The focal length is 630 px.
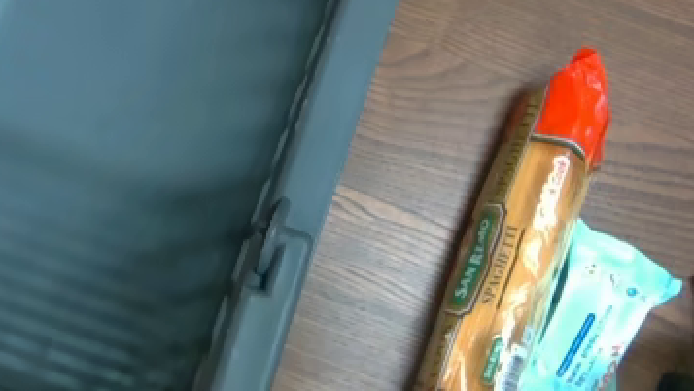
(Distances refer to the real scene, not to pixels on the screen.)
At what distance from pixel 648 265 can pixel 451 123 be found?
0.17 metres

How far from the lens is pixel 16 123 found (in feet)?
1.36

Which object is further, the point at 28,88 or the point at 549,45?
the point at 549,45

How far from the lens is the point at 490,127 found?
47.8 cm

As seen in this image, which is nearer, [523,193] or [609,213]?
[523,193]

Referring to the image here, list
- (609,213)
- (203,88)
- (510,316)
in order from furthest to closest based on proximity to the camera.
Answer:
(609,213), (203,88), (510,316)

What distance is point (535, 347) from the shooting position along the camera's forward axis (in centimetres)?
43.0

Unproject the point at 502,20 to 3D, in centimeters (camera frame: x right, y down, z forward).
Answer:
(11.8, -13.4, 49.0)

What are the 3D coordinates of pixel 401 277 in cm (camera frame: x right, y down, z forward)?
(3.8, 5.8, 45.5)

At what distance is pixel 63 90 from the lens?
423 millimetres

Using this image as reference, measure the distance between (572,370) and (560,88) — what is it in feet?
0.61

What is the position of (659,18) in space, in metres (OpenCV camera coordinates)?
(0.244, -0.139, 0.506)

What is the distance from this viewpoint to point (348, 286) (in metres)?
0.45

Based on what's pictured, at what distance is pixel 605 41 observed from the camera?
1.631ft

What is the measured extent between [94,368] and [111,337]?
0.89 inches

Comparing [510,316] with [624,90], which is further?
[624,90]

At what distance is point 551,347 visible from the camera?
42.9 cm

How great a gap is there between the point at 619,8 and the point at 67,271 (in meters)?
0.45

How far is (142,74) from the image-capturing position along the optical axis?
430 mm

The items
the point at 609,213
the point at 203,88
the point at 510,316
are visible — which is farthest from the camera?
the point at 609,213

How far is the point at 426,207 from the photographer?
464 mm

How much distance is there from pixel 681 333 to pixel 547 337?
0.382 feet

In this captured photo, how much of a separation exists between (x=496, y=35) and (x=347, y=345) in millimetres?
257
